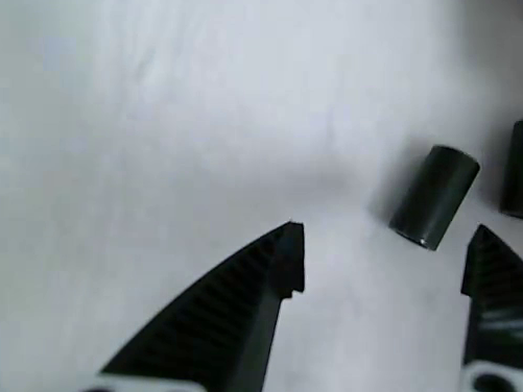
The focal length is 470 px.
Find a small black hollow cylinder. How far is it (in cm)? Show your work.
Pixel: (425, 213)
Opposite edges: (410, 240), (458, 151)
Size in pixels = √((458 − 410)² + (240 − 151)²) = 101 px
Actual size ≈ 3.3 cm
Depth = focal length × actual size ÷ size in pixels = 470 × 3.3 ÷ 101 = 15.4 cm
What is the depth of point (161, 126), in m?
0.164
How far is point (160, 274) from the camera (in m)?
0.158
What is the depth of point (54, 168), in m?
0.161
